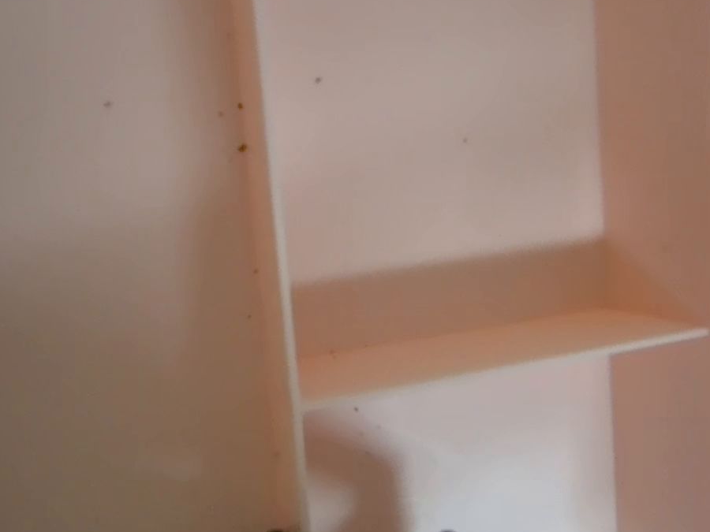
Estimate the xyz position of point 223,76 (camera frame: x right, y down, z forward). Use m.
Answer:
(-0.022, -0.030, 0.090)

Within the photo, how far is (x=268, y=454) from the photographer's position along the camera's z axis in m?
0.10

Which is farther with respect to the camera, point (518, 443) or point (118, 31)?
point (518, 443)

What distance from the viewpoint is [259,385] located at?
99 millimetres

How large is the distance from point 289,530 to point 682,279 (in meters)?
0.08

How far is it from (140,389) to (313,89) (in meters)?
0.06

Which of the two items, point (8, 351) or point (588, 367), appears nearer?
point (8, 351)

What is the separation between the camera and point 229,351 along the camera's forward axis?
0.10 metres

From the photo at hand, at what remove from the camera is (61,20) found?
8.4cm

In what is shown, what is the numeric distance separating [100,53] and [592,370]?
108 mm

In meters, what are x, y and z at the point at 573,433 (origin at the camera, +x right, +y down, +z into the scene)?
(0.046, 0.033, 0.112)

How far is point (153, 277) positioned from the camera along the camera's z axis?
0.09m

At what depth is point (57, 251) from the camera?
0.09m

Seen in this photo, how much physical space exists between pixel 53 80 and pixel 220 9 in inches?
1.12

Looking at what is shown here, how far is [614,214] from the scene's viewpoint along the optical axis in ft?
0.35

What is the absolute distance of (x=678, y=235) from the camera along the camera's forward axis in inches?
3.79

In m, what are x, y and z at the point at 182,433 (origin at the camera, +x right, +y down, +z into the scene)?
(-0.031, 0.029, 0.097)

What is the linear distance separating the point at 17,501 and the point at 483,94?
10.7 cm

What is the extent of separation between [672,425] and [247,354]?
83 millimetres

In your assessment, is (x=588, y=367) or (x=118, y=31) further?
(x=588, y=367)

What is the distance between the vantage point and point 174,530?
9.9cm
